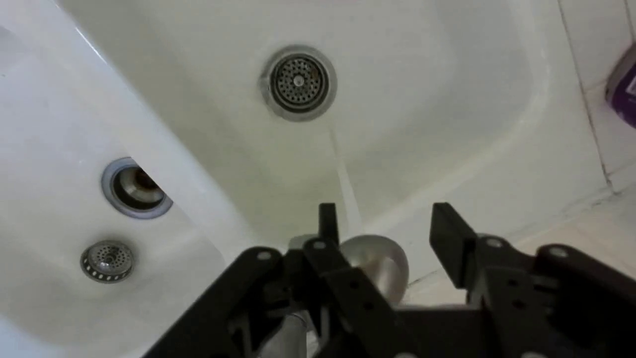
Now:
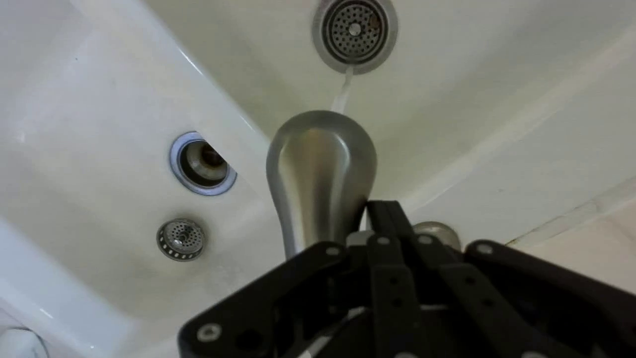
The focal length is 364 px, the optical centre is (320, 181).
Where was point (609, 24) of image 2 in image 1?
[492, 124]
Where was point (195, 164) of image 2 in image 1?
[130, 189]
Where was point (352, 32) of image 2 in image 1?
[296, 84]
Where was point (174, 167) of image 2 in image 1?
[106, 191]
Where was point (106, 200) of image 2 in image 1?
[23, 220]
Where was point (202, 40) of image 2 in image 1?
[151, 78]
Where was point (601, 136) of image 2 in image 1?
[482, 205]
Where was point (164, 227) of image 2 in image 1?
[89, 249]
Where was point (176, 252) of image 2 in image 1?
[100, 273]
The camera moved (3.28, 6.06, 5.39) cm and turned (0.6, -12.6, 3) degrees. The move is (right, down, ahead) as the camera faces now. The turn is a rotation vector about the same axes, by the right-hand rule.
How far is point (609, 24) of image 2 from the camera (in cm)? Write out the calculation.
In image 1: (492, 124)
Lens distortion: small
Corrected for the turn = (492, 124) rotated by (-0.6, 12.6, -3) degrees = (599, 107)
Parallax in y = 107 - 24 = 83 px
Pixels from centre = 107 - 181 = -74 px
Depth = (focal length * move down - pixels from centre * move ahead) / parallax = (364 * 6.06 - (-74) * 5.39) / 83 = (2205.84 - (-398.86)) / 83 = 2604.7 / 83 = 31.4 cm
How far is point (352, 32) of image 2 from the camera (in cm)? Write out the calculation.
In image 1: (296, 84)
Lens distortion: small
Corrected for the turn = (296, 84) rotated by (-0.6, 12.6, -3) degrees = (371, 87)
Parallax in y = 87 - 32 = 55 px
Pixels from centre = 87 - 181 = -94 px
Depth = (focal length * move down - pixels from centre * move ahead) / parallax = (364 * 6.06 - (-94) * 5.39) / 55 = (2205.84 - (-506.66)) / 55 = 2712.5 / 55 = 49.3 cm
